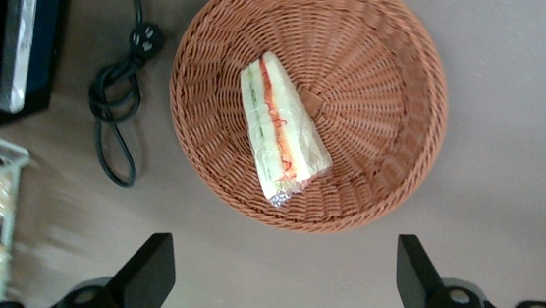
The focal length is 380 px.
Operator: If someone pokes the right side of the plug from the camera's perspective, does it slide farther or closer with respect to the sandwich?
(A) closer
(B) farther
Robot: (B)
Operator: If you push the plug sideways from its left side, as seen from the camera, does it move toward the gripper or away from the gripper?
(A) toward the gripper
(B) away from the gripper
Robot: (A)
